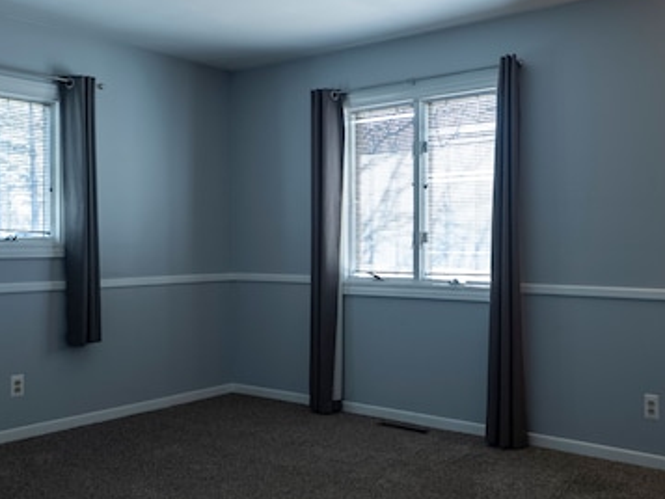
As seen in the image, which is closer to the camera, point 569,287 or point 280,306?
point 569,287

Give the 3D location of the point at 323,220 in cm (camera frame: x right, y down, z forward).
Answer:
(-5, -20, 470)

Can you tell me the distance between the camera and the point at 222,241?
5.45 meters

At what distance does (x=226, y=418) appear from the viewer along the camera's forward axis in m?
4.65

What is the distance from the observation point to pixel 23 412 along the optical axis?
4.36m

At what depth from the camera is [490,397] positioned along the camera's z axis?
3.77 meters

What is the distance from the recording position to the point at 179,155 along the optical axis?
5195 millimetres

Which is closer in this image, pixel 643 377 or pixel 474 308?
pixel 643 377

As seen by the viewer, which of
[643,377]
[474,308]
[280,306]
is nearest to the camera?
[643,377]

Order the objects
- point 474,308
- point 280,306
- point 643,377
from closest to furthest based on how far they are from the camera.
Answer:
point 643,377
point 474,308
point 280,306

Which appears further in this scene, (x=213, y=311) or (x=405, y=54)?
(x=213, y=311)

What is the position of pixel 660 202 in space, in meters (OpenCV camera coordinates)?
(1.71, -0.25, 3.27)

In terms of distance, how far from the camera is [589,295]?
3.53 meters

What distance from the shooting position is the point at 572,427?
3595mm

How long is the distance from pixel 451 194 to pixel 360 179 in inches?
31.5

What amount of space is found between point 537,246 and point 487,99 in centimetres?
98

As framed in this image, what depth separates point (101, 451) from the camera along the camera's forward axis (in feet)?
13.1

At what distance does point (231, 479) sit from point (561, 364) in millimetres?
1885

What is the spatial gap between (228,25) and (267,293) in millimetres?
1986

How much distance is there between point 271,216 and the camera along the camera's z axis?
523 cm

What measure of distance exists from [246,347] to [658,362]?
318 centimetres

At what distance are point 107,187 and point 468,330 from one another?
8.61ft

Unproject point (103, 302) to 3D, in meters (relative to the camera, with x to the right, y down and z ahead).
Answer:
(-1.51, 0.36, 4.73)
